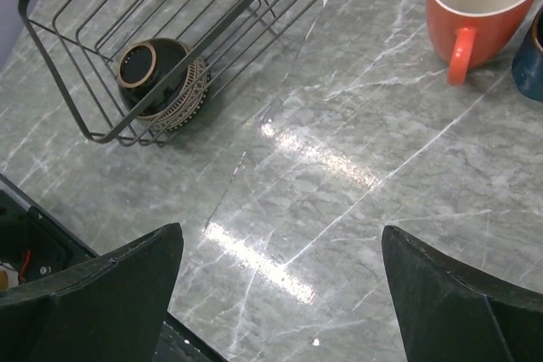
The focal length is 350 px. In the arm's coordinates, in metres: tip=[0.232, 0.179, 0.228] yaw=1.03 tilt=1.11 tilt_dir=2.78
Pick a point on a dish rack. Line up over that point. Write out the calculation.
Dish rack: pixel (229, 19)
Spot straight below the gripper: (364, 248)
Error right in the image ≈ -0.093 m
Error up in the image ≈ 0.200 m
Image right, in the arm's axes = (cos(yaw), sin(yaw)) = (cos(1.03), sin(1.03)) = (0.515, 0.857)
Image up, in the arm's axes = (-sin(yaw), cos(yaw)) = (-0.857, 0.515)
Move = error right × image right + error up × image up = -0.093 × (0.515, 0.857) + 0.200 × (-0.857, 0.515) = (-0.219, 0.023) m
Goal = tip + move = (0.232, 0.179) + (-0.219, 0.023) = (0.013, 0.202) m
Distance to move = √((-0.219)² + 0.023²) = 0.220 m
Already lined up (within 0.02 m)? 0.220 ≥ 0.02, so no
